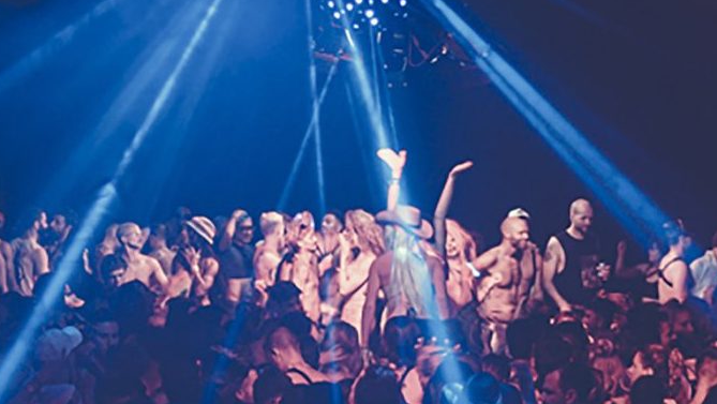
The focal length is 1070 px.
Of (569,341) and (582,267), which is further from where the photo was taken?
(582,267)

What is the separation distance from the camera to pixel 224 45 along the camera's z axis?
1768 centimetres

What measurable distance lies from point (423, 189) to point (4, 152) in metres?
6.39

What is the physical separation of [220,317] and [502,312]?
4.27 meters

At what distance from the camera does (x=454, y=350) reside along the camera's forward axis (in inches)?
212

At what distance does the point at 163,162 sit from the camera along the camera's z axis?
18425mm

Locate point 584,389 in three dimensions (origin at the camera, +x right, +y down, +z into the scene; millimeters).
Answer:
(902, 752, 4294)

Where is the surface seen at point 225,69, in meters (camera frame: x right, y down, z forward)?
(-2.25, -2.23, 17.98)

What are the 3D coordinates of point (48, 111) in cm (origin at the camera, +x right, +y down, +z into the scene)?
(-483, -140, 1647)

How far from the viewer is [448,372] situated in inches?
174

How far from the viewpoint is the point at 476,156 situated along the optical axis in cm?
1545

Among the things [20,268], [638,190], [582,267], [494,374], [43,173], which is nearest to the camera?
[494,374]

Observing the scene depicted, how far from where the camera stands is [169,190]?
1841 cm

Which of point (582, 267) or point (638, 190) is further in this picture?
point (638, 190)

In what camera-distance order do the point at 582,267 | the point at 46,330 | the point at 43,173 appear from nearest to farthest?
the point at 46,330
the point at 582,267
the point at 43,173

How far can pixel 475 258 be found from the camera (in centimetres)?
921

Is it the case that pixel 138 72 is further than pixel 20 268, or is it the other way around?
pixel 138 72

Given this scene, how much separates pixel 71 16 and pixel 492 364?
1192 centimetres

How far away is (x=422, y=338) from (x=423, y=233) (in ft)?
8.52

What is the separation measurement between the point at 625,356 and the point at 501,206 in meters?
10.0

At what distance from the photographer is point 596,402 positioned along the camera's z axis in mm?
4593

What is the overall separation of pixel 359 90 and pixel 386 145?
49.0 inches

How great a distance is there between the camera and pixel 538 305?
888 cm
